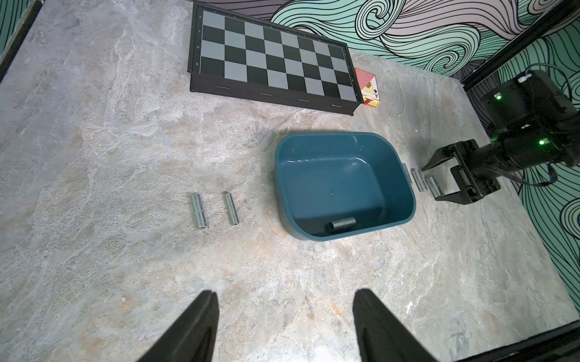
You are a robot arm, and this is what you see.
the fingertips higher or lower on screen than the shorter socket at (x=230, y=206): lower
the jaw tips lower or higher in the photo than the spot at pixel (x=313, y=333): higher
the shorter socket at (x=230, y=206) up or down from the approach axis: down
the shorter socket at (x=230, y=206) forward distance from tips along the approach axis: 19.4 centimetres
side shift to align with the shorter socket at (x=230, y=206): left by 8.4 centimetres
